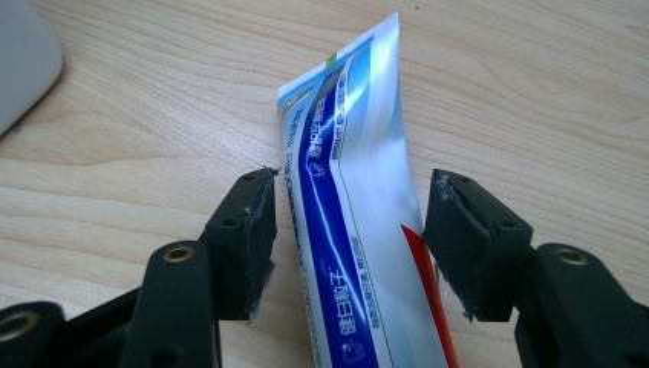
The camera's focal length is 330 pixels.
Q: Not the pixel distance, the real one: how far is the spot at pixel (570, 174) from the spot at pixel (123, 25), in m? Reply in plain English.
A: About 0.214 metres.
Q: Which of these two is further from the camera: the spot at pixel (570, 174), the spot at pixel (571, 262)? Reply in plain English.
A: It's the spot at pixel (570, 174).
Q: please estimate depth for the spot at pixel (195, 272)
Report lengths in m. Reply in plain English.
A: About 0.062 metres from the camera.
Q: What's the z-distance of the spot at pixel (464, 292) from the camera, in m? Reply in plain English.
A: The spot at pixel (464, 292) sits about 0.079 metres away.
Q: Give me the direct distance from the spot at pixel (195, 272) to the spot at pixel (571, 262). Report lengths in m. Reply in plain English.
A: They're about 0.072 metres apart.
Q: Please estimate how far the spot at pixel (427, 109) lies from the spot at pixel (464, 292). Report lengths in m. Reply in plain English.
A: Straight line: 0.094 metres.
